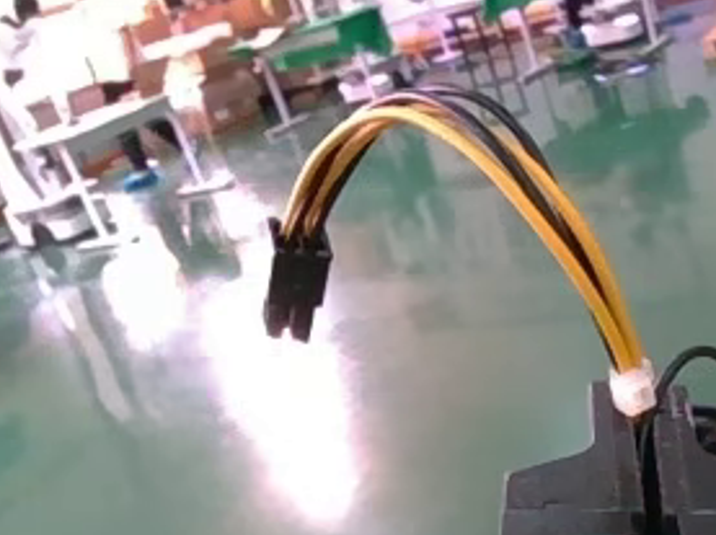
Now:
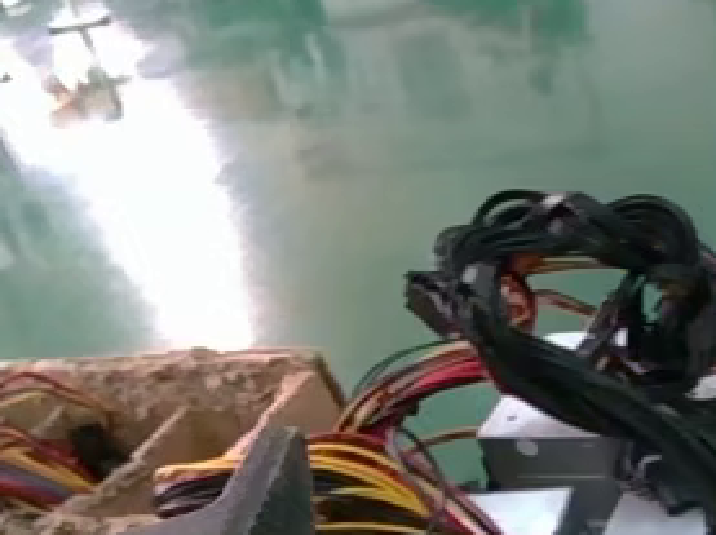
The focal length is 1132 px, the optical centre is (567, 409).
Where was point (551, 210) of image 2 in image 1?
out of view
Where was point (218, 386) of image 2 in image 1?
out of view
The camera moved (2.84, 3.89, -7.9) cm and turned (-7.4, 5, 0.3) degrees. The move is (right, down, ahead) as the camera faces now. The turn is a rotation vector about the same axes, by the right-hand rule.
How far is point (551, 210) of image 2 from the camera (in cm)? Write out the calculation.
Same point in image 1: out of view, so can't triangulate
Depth by eye: about 43.4 cm
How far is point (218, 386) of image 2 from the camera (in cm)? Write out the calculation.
Same point in image 1: out of view, so can't triangulate
Depth by eye: about 56.5 cm
